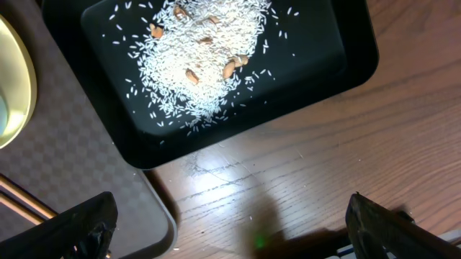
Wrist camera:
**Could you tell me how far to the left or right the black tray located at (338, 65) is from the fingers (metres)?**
0.121 right

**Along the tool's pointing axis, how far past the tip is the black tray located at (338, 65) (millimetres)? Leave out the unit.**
192

